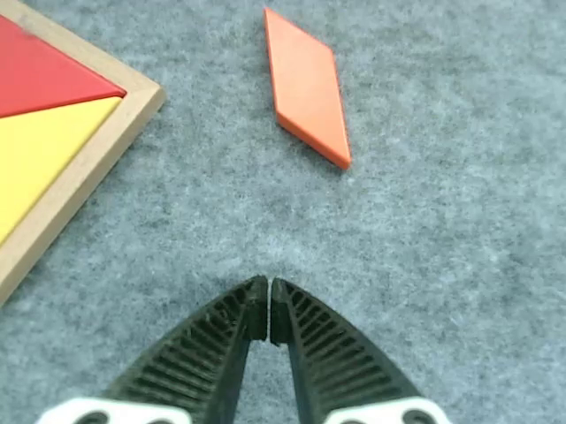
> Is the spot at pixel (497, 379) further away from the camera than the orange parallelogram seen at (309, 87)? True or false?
False.
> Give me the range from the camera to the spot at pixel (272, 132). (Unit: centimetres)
16.0 cm.
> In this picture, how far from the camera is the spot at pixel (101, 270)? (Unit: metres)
0.147 m.
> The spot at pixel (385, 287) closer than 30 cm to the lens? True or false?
True.
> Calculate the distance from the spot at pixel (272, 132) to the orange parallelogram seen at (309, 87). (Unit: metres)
0.023 m.
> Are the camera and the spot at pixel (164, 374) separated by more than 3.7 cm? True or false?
True.
